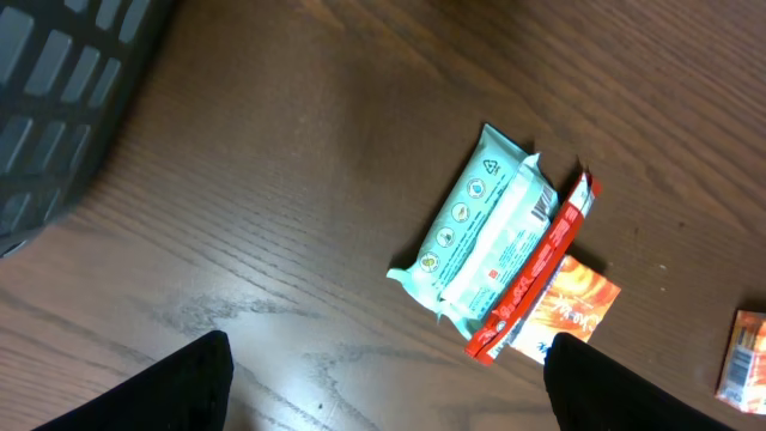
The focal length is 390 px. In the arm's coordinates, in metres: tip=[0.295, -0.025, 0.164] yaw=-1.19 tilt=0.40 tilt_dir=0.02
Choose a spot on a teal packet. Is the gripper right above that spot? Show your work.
Teal packet: pixel (491, 225)
Spot straight below the gripper: (346, 244)
Error right in the image ~ 0.092 m
Error up in the image ~ 0.016 m
Image right, in the arm's axes = (cos(yaw), sin(yaw)) = (cos(-1.19), sin(-1.19)) = (0.372, -0.928)
Image up, in the arm's axes = (-sin(yaw), cos(yaw)) = (0.928, 0.372)
Move = error right * image right + error up * image up = 0.092 * (0.372, -0.928) + 0.016 * (0.928, 0.372) = (0.049, -0.079) m
New position = tip + move = (0.295, -0.025) + (0.049, -0.079) = (0.344, -0.104) m
Length of the move = sqrt(0.049**2 + (-0.079)**2) = 0.093 m
Lined up (within 0.02 m)? 0.093 >= 0.02, so no
